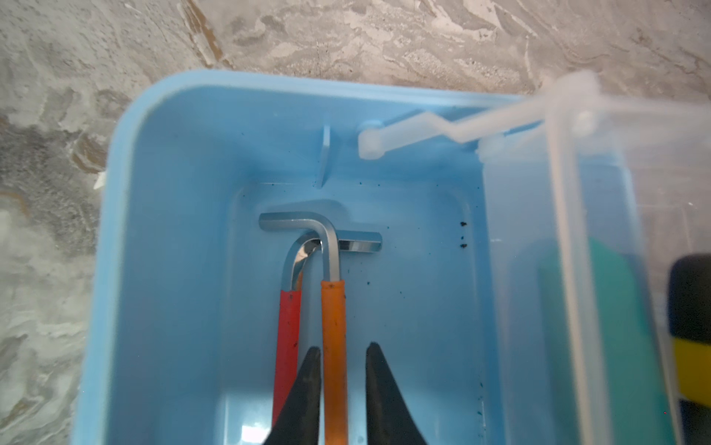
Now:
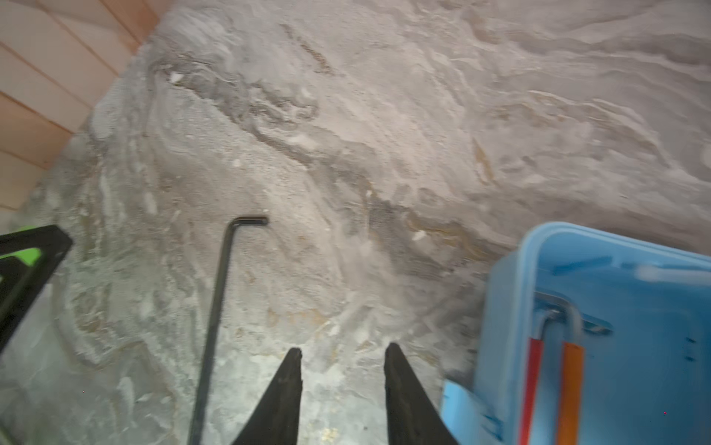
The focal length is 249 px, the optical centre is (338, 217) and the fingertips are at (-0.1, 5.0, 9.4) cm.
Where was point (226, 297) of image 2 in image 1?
out of view
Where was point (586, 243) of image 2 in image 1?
[254, 105]
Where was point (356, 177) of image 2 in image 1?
out of view
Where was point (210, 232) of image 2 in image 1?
out of view
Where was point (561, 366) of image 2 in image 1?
[322, 320]
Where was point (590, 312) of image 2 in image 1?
[360, 224]
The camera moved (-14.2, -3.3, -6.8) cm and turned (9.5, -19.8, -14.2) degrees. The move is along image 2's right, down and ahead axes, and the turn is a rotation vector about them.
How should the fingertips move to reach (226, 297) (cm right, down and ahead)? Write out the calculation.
Match in image 1: out of view, so can't triangulate
Estimated depth ≈ 24.7 cm
Right of the camera ≈ -11.1 cm
Down from the camera ≈ 7.4 cm
From the fingertips = (right, down, depth) - fingertips = (-11.1, 7.4, 24.7) - (-0.1, 5.0, 9.4) = (-11.0, 2.4, 15.3) cm
Would the fingertips close on that exact spot? no
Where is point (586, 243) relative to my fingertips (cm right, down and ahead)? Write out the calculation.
Match in image 1: (254, 105)
Lens distortion: small
With the camera's turn undone = (254, 105) rotated by (-9.5, 19.8, 14.2) degrees = (367, 149)
Shift in x = 367 - 586 = -219 px
Pixels from centre = 367 - 338 = 29 px
Depth = (focal length · move right - pixels from centre · move ahead) / shift = (249 · (-14.2) - 29 · (-6.8)) / (-219) = (-3535.8 - (-197.2)) / (-219) = -3338.6 / (-219) = 15.2 cm
Right of the camera ≈ 15.3 cm
Down from the camera ≈ 1.5 cm
From the fingertips = (right, down, depth) - fingertips = (15.3, 1.5, 15.2) - (-0.1, 5.0, 9.4) = (15.4, -3.5, 5.8) cm
Would the fingertips close on that exact spot? no
